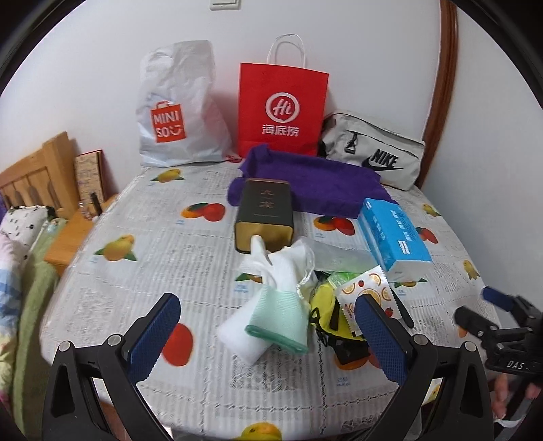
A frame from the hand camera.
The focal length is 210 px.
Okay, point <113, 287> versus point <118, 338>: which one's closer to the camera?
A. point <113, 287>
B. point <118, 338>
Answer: B
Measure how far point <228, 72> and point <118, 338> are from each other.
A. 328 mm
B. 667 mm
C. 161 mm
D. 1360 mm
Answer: B
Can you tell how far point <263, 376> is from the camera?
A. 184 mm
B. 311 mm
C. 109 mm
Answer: A
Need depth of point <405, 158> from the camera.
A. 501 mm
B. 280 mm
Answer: A
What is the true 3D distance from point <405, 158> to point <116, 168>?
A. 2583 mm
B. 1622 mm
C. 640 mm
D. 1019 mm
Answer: D
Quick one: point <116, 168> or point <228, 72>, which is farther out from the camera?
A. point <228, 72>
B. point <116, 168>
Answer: B
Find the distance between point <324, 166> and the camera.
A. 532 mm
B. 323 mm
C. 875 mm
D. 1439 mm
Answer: A
